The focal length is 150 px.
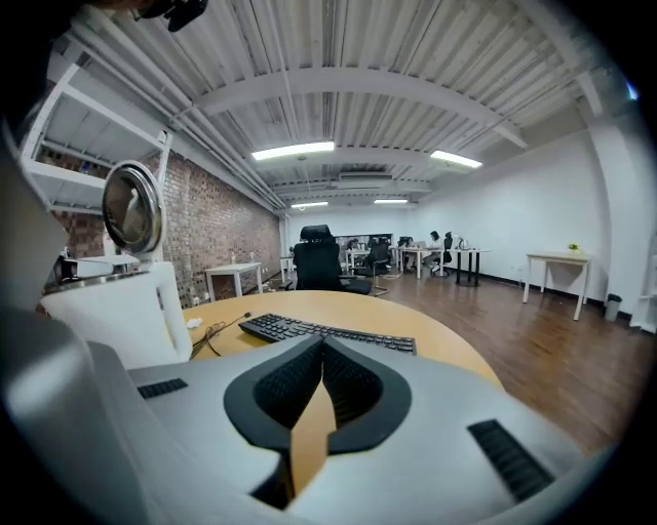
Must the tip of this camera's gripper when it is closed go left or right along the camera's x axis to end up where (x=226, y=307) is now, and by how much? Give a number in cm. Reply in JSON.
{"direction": "left", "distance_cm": 41.9}

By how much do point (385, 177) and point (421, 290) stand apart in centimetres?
275.7

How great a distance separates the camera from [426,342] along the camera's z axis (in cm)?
28.8

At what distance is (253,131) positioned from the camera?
1904 mm

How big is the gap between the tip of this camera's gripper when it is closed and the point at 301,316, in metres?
0.426

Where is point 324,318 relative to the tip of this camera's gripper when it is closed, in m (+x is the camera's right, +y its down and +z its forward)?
(0.004, 0.134, 0.372)

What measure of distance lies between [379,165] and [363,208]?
1.816 meters

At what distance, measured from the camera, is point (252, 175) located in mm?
2821

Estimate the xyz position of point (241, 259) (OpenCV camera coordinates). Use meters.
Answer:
(-1.792, -0.005, 3.074)

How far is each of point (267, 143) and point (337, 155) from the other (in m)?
1.303

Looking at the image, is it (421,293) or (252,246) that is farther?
(252,246)

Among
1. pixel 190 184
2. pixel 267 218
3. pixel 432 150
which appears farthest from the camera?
pixel 267 218

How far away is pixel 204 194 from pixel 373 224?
4706 mm

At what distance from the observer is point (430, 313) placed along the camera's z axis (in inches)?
69.73

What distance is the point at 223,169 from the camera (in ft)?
7.398

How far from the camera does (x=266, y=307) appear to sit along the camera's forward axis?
594mm

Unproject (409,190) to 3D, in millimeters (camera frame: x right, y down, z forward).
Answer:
(2541, -2140, 4165)

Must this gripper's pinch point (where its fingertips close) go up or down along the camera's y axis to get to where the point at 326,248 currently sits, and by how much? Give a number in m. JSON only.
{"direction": "up", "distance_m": 0.180}

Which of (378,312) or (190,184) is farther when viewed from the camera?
(190,184)

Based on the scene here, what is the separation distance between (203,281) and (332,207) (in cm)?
423.5

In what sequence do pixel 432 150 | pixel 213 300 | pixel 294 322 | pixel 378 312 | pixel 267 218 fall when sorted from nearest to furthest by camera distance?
pixel 294 322
pixel 378 312
pixel 213 300
pixel 432 150
pixel 267 218

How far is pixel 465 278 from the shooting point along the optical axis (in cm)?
291.3

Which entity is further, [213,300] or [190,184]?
[213,300]

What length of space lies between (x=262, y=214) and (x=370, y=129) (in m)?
3.498

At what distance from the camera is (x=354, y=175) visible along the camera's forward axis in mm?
3436

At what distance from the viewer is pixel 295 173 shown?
3.556 metres

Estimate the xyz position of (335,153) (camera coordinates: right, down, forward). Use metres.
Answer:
(0.180, -2.051, 2.623)
